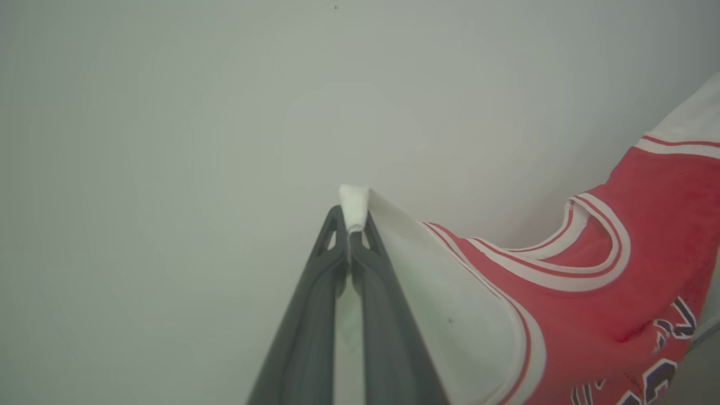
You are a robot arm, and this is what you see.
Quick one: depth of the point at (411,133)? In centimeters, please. Somewhere near 32.0 cm.
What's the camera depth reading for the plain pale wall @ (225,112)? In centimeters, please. About 26.7 cm from the camera.
